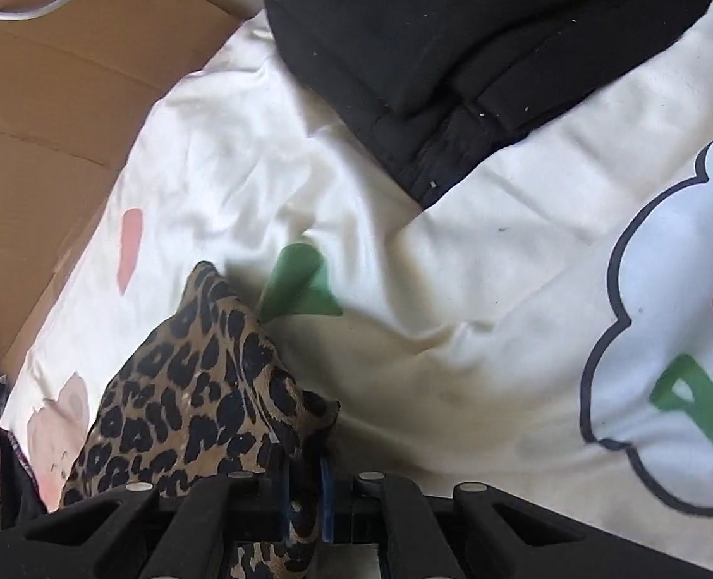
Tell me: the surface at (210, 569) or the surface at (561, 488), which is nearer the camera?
The surface at (210, 569).

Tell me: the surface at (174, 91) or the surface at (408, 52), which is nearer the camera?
The surface at (408, 52).

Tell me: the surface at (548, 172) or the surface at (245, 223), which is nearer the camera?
The surface at (548, 172).

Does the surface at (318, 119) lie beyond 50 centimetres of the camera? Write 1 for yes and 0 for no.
0

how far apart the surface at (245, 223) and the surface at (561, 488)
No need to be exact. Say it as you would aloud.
Twenty-three centimetres.

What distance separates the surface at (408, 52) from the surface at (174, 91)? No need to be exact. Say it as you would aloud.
Twenty-six centimetres.

